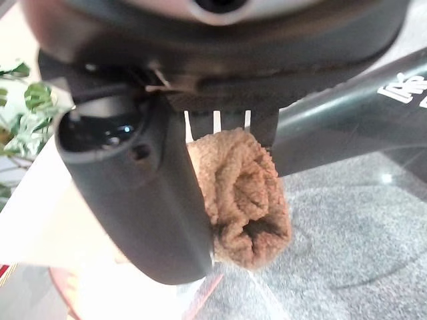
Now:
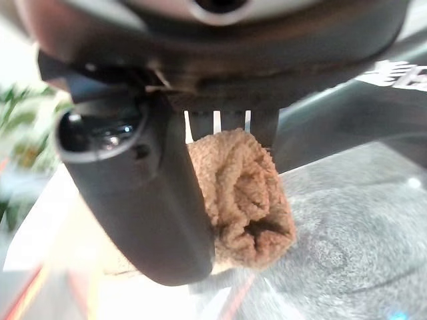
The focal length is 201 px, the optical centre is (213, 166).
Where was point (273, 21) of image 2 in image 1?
on the gripper
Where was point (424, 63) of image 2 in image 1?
out of view
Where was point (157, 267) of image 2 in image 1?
on the gripper
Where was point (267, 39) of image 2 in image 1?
on the gripper
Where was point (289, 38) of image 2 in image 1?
on the gripper
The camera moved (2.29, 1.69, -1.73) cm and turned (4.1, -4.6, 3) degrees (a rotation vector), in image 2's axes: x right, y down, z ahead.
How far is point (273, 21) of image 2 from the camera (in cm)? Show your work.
Match in image 1: it moves with the camera, so can't triangulate
Estimated depth ≈ 4.0 cm
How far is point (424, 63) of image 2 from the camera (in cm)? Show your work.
Match in image 1: out of view, so can't triangulate
Estimated depth ≈ 14.1 cm
